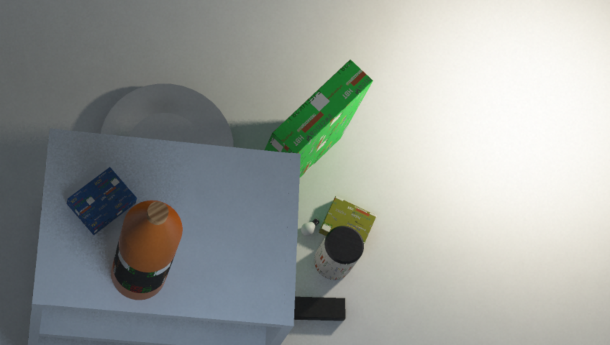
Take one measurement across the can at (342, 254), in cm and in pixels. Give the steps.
Actual size ≈ 7.2 cm
Edges: (322, 241), (355, 263)
Apparent size = √((355 − 322)² + (263 − 241)²) = 40 px
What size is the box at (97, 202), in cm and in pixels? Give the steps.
Actual size ≈ 9.2 cm
Edges: (78, 218), (123, 183)
Apparent size = √((123 − 78)² + (218 − 183)²) = 57 px
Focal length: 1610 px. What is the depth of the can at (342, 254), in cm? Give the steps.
Depth = focal length × actual size / apparent size = 1610 × 7.2 / 40 = 289.8 cm
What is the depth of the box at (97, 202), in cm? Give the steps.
Depth = focal length × actual size / apparent size = 1610 × 9.2 / 57 = 259.9 cm
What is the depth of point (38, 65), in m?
3.080
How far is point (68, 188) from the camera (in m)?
2.606
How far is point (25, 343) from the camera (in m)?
2.892
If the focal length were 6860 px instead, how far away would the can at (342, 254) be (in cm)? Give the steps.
Depth = focal length × actual size / apparent size = 6860 × 7.2 / 40 = 1234.8 cm
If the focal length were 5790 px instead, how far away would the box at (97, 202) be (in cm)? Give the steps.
Depth = focal length × actual size / apparent size = 5790 × 9.2 / 57 = 934.5 cm
